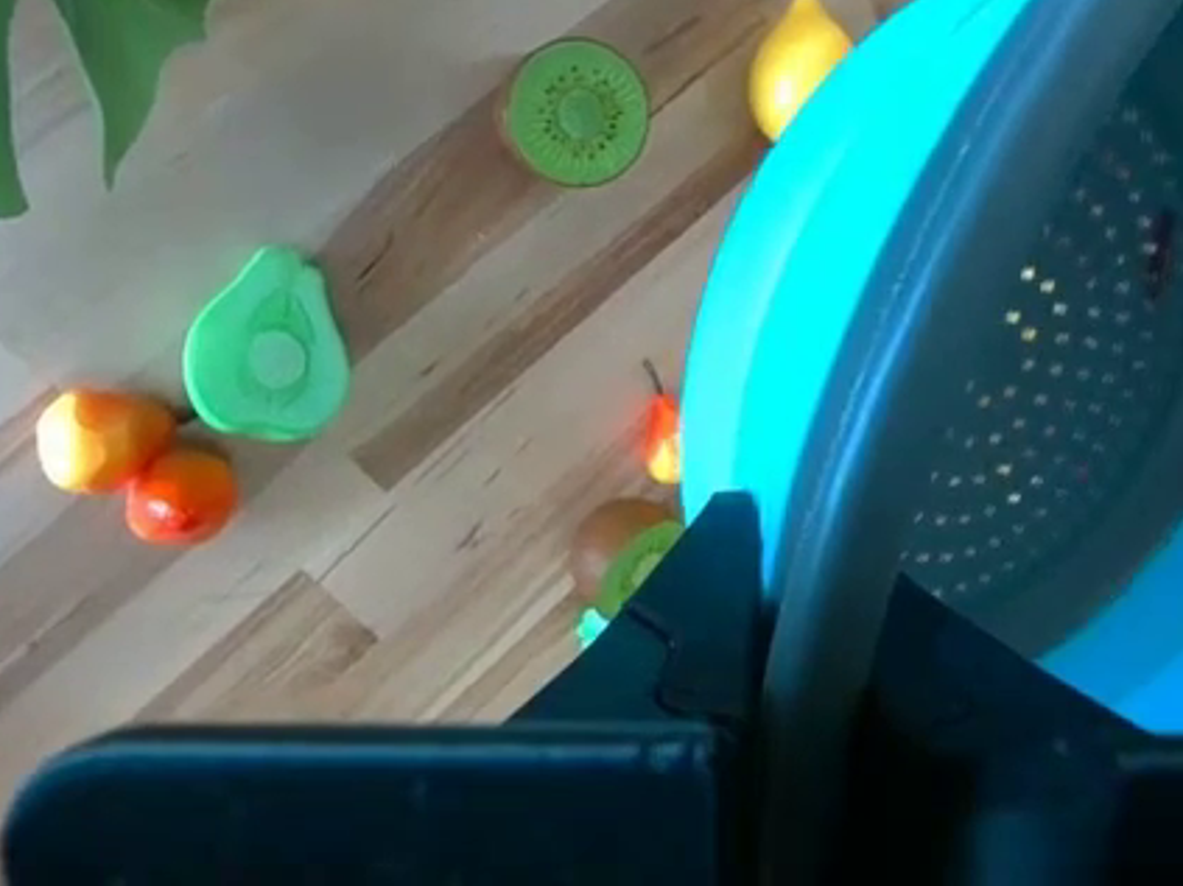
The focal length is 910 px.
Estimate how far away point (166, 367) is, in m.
0.29
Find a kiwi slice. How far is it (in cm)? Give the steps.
Location: (580, 99)
Endpoints: (576, 40), (576, 185)
Apparent span = 185 - 40 = 145 px
Actual span ≈ 4.6 cm
Depth = focal length · actual span / apparent span = 910 · 4.6 / 145 = 28.9 cm
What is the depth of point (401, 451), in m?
0.33
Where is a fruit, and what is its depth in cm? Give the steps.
Location: (99, 429)
Endpoints: (106, 392), (106, 490)
Apparent span = 490 - 392 = 98 px
Actual span ≈ 2.9 cm
Depth = focal length · actual span / apparent span = 910 · 2.9 / 98 = 26.9 cm
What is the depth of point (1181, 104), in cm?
14.0
